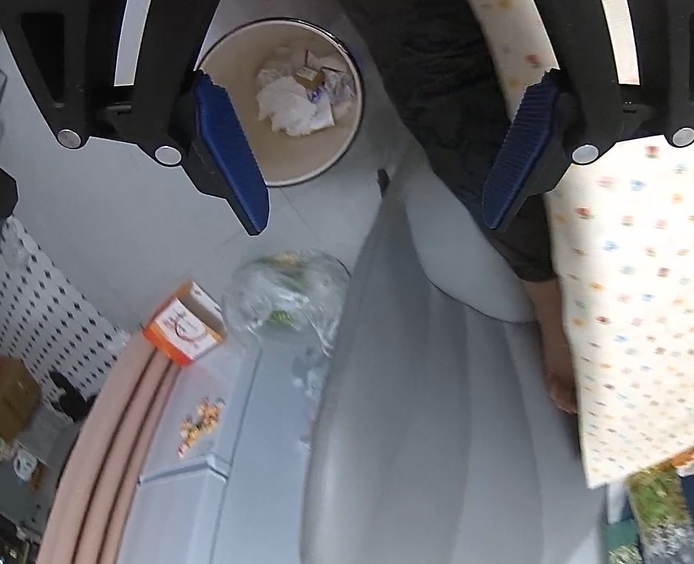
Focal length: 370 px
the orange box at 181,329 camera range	1137 mm
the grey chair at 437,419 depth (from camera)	415 mm
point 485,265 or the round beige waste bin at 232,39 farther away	point 485,265
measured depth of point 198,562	549 mm
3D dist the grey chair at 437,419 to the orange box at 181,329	978 mm
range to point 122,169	931 mm
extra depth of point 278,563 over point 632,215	530 mm
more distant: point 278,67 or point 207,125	point 278,67
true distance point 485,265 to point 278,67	512 mm
